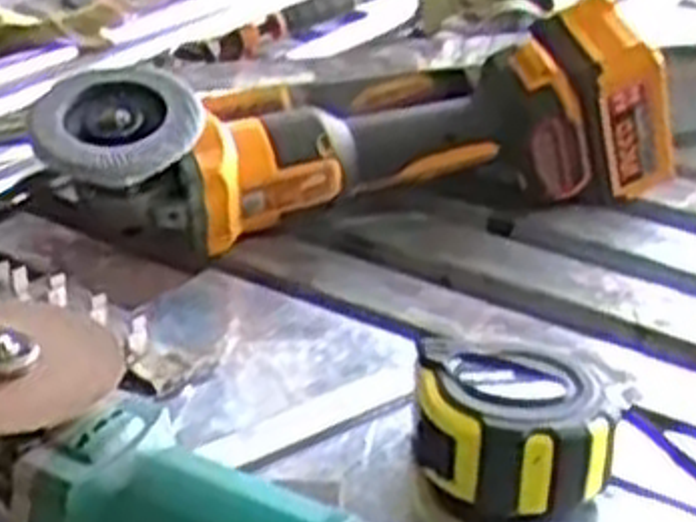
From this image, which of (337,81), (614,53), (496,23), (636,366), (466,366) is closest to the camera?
(466,366)

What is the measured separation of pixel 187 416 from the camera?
0.629m

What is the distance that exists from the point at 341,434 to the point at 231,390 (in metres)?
0.060

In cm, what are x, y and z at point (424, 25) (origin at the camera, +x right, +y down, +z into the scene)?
(6.1, -19.1, 111.8)

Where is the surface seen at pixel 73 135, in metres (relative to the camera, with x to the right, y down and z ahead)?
(-0.145, -0.066, 0.713)

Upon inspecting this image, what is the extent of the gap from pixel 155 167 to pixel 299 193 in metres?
0.094

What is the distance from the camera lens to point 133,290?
0.741 m

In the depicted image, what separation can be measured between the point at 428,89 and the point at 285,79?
0.091m

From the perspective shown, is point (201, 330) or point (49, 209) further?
point (49, 209)

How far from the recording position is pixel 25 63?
990 mm

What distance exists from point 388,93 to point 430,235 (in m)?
0.101

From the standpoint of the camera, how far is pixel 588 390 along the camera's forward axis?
561 mm

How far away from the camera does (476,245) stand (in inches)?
31.84

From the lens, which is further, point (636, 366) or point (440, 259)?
point (440, 259)

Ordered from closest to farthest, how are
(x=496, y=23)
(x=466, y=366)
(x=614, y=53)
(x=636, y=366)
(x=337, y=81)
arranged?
1. (x=466, y=366)
2. (x=636, y=366)
3. (x=614, y=53)
4. (x=337, y=81)
5. (x=496, y=23)

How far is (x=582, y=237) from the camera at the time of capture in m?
0.817

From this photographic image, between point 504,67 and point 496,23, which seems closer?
point 504,67

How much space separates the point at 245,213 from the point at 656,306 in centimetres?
22.8

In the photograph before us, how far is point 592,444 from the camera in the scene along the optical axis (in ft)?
1.810

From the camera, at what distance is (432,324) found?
0.706m

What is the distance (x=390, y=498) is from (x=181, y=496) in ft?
0.482

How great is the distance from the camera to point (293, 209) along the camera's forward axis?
0.778 m

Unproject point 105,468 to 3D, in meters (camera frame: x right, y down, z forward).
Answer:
(-0.085, 0.072, 0.468)
